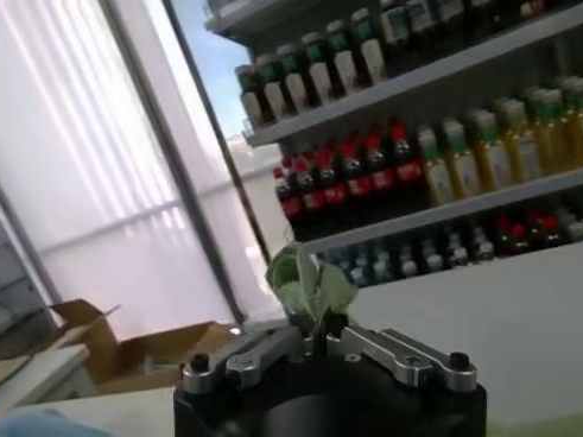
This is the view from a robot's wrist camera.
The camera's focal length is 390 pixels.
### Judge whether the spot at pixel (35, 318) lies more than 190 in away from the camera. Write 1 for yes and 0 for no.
0

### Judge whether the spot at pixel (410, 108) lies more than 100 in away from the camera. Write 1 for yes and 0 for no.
0

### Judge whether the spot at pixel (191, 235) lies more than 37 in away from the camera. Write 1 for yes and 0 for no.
1

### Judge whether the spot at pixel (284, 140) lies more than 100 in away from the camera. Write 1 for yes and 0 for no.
0

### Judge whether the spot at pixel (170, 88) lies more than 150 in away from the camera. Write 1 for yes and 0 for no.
0

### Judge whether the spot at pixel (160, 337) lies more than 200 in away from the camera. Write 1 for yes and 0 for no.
0

